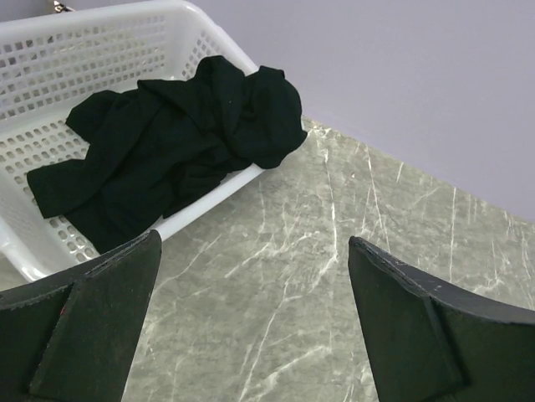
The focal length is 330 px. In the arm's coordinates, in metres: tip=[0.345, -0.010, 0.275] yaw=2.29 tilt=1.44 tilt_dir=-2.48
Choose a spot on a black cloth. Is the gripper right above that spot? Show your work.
Black cloth: at (165, 140)
Where the gripper would land: (160, 332)
Offset right in the picture ~ -0.042 m
Offset up in the picture ~ 0.179 m
Picture right, in the arm's axes = (cos(yaw), sin(yaw)) = (cos(2.29), sin(2.29)) = (-0.659, 0.752)
Picture up, in the arm's axes = (-sin(yaw), cos(yaw)) = (-0.752, -0.659)
Move = offset right * picture right + offset up * picture up = -0.042 * (-0.659, 0.752) + 0.179 * (-0.752, -0.659) = (-0.107, -0.150) m
Target = tip + move = (0.345, -0.010) + (-0.107, -0.150) = (0.238, -0.160) m
Length of the move = sqrt((-0.107)**2 + (-0.150)**2) = 0.184 m
Lined up (within 0.02 m)? 0.184 >= 0.02, so no
